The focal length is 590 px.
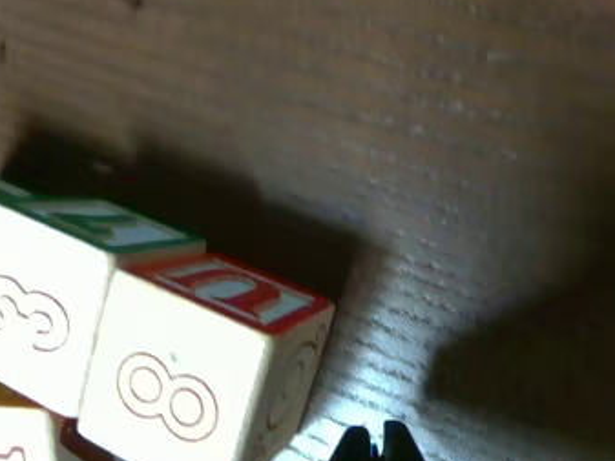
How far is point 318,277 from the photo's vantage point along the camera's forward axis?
0.115m

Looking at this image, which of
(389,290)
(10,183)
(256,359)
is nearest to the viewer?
(256,359)

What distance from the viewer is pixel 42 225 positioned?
0.102 m

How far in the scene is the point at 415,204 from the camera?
0.349 ft

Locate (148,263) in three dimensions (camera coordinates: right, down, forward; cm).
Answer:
(-2.7, 0.6, 10.4)

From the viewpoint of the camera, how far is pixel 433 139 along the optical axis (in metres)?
0.105

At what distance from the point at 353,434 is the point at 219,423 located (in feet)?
0.067

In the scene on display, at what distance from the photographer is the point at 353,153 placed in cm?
11.1

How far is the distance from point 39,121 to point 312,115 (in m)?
0.067

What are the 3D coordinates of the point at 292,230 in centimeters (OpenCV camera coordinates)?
(-0.2, 0.0, 11.7)

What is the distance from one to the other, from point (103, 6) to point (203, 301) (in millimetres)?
75

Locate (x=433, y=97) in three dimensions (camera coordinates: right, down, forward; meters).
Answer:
(0.023, -0.024, 0.104)

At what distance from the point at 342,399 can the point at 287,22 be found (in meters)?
0.073

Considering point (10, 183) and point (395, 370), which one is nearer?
point (395, 370)

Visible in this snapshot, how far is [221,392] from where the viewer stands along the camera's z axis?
9.0cm

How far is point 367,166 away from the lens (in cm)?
11.0

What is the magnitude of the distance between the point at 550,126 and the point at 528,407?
4.9cm

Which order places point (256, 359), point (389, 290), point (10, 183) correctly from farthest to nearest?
point (10, 183), point (389, 290), point (256, 359)

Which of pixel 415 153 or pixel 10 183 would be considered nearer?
pixel 415 153

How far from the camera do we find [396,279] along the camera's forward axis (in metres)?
0.109

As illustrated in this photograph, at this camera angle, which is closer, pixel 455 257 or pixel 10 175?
pixel 455 257

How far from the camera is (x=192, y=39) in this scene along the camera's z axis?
12.4cm

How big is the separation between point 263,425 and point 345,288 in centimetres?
3.0
